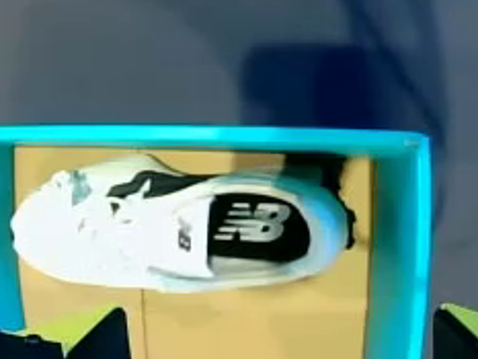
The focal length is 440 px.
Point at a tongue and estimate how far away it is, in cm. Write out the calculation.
Pixel: (179, 241)
Edges: (178, 212), (179, 276)
Apparent size = √((179 − 178)² + (276 − 212)²) = 64 px
Real size ≈ 4.3 cm
Distance from the camera = focal length × real size ÷ apparent size = 440 × 4.3 ÷ 64 = 29.6 cm
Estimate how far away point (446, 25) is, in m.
0.38
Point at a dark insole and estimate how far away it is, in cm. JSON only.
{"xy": [253, 228], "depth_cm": 33.4}
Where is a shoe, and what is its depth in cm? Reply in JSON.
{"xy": [130, 220], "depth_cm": 29.3}
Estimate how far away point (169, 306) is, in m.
0.38
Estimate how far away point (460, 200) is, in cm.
38.0
